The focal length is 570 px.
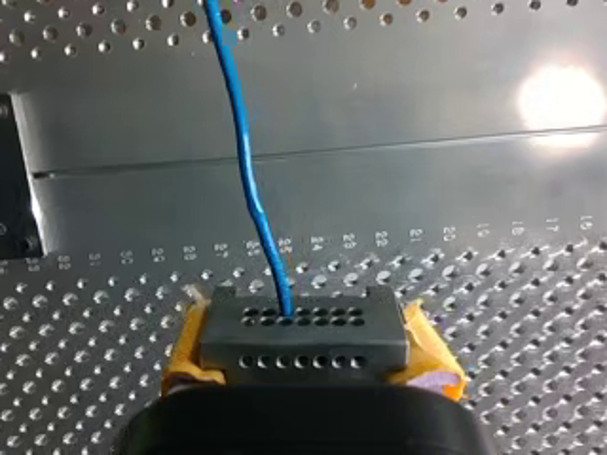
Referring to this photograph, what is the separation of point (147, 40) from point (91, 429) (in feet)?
0.84

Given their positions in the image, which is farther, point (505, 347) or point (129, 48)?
point (505, 347)

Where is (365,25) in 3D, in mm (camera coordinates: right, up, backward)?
(34, 112, -322)

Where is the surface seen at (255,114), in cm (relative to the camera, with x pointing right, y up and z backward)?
(-2.8, 6.6, -33.4)

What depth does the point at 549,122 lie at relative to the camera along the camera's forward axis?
13.05 inches

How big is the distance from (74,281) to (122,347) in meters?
0.05

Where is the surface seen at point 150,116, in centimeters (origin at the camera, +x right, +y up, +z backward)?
(-9.0, 6.5, -33.6)

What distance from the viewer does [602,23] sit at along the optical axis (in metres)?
0.32

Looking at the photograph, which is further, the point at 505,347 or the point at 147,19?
the point at 505,347

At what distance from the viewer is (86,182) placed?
345 mm

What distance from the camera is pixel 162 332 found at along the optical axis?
0.37 meters

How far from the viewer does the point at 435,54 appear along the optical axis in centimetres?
32.5

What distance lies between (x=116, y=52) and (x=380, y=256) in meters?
0.20

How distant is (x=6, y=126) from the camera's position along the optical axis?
13.16 inches

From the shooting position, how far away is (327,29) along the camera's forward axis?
32.3 centimetres

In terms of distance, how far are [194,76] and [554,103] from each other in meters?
0.20

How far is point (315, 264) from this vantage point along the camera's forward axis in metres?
0.35

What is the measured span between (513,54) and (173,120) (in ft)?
0.64

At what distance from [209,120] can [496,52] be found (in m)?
0.17

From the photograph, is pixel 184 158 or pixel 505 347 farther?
pixel 505 347

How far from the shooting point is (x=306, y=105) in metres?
0.33
